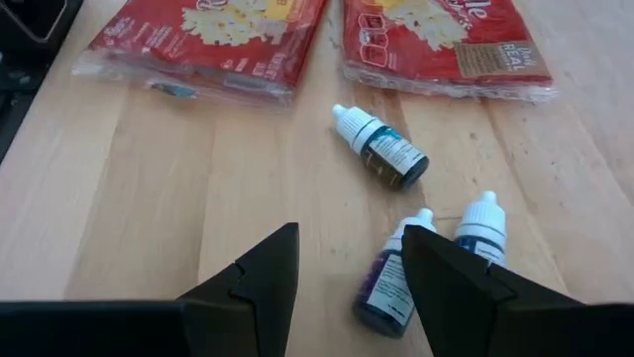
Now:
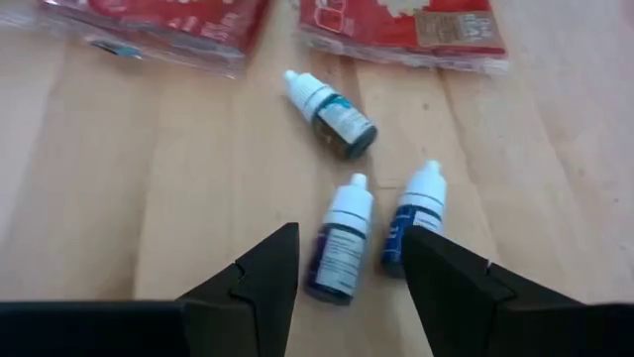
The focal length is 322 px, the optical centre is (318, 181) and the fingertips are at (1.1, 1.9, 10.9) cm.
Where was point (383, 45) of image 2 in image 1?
[427, 77]
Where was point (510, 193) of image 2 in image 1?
[572, 222]
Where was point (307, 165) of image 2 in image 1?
[358, 196]
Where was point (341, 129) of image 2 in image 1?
[393, 160]
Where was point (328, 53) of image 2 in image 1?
[373, 86]
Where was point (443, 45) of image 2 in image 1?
[485, 75]
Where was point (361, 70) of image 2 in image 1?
[404, 102]
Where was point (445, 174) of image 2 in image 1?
[502, 204]
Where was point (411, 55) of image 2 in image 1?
[454, 86]
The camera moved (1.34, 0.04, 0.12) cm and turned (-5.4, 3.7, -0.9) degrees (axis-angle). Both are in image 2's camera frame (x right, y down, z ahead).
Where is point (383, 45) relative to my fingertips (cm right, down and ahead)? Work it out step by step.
Match in image 1: (427, 77)
Lens distortion: small
Without the rotation = (427, 77) rotated by (5.4, -3.7, 0.9) degrees = (410, 46)
Parallax in x = 410 − 383 = 27 px
Pixels from centre = 410 − 318 = 92 px
Depth = (focal length × move right − pixels from centre × move ahead) ÷ parallax = (322 × 1.34 − 92 × 0.12) ÷ 27 = (431.48 − 11.04) ÷ 27 = 420.44 ÷ 27 = 15.6 cm
Right of the camera = (x − centre x) × depth ÷ focal length = (383 − 318) × 15.6 ÷ 322 = 3.1 cm
Down from the camera = (y − centre y) × depth ÷ focal length = (45 − 181) × 15.6 ÷ 322 = -6.6 cm
From the fingertips = (right, down, depth) − fingertips = (3.1, -6.6, 15.6) − (1.1, 1.9, 10.9) = (2.0, -8.5, 4.7) cm
Would the fingertips close on that exact spot? no
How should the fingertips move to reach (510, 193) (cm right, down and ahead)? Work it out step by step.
Match in image 1: (572, 222)
Lens distortion: small
Without the rotation = (572, 222) rotated by (5.4, -3.7, 0.9) degrees = (538, 194)
Parallax in x = 538 − 510 = 28 px
Pixels from centre = 538 − 318 = 220 px
Depth = (focal length × move right − pixels from centre × move ahead) ÷ parallax = (322 × 1.34 − 220 × 0.12) ÷ 28 = (431.48 − 26.4) ÷ 28 = 405.08 ÷ 28 = 14.5 cm
Right of the camera = (x − centre x) × depth ÷ focal length = (510 − 318) × 14.5 ÷ 322 = 8.6 cm
Down from the camera = (y − centre y) × depth ÷ focal length = (193 − 181) × 14.5 ÷ 322 = 0.5 cm
From the fingertips = (right, down, depth) − fingertips = (8.6, 0.5, 14.5) − (1.1, 1.9, 10.9) = (7.5, -1.4, 3.6) cm
Would the fingertips close on that exact spot? no
